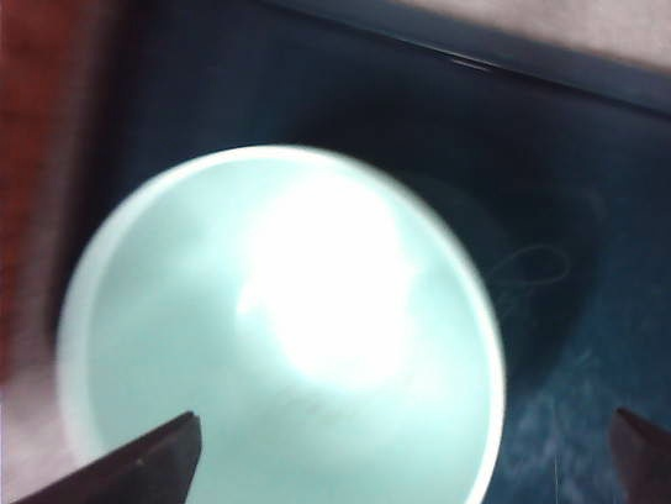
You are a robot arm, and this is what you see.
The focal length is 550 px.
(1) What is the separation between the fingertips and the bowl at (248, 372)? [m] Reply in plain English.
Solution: It's 0.100 meters.
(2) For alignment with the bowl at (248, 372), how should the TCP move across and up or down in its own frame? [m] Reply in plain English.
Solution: Go 0.058 meters left and 0.028 meters down.
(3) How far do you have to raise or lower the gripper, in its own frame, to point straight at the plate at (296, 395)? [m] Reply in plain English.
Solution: Go 0.036 meters down.
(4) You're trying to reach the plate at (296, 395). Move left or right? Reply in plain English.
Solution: Confirmed: left.
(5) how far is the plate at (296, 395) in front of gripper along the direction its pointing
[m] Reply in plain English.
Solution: Roughly 0.073 meters.
